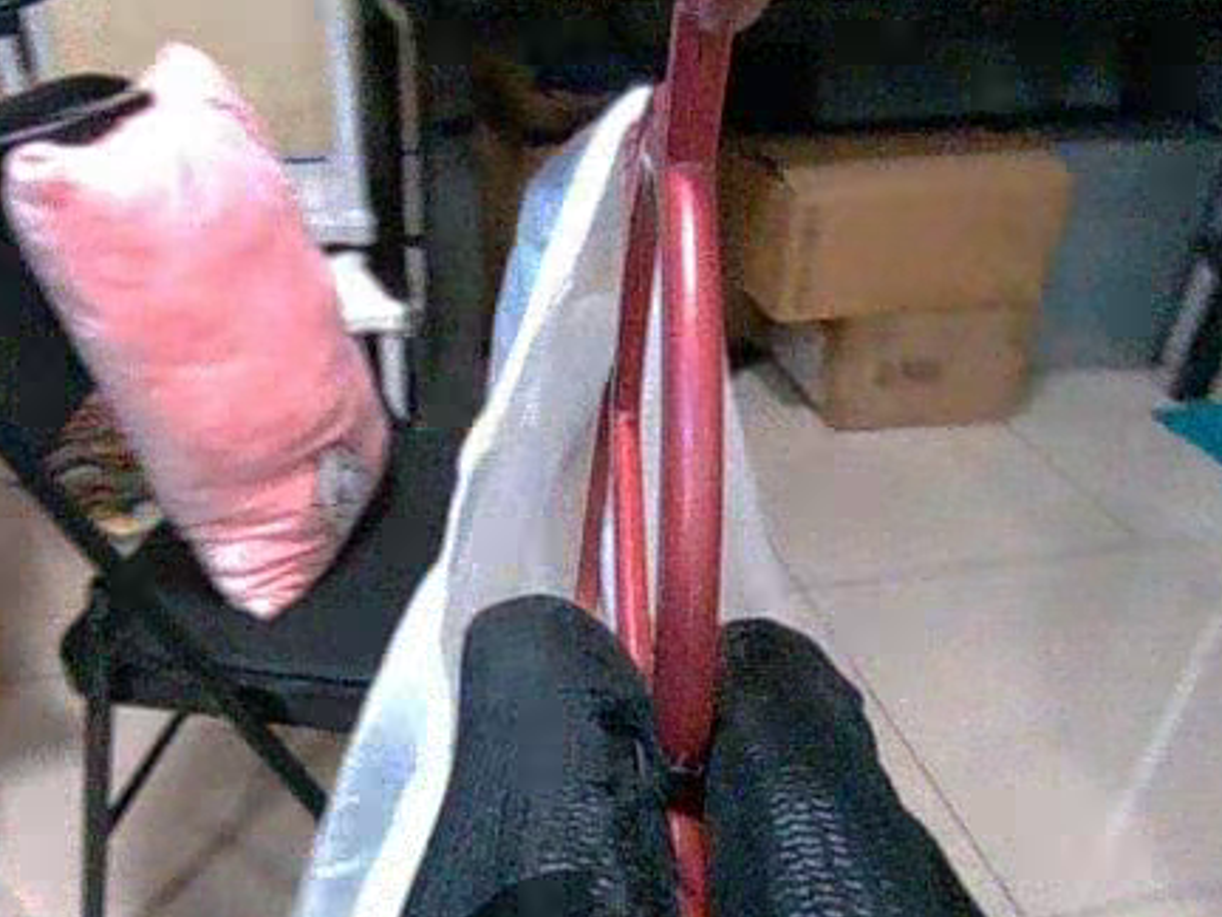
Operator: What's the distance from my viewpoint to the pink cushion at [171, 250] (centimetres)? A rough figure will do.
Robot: Looks like 75 cm.
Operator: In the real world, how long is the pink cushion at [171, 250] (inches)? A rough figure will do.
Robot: 13 in.
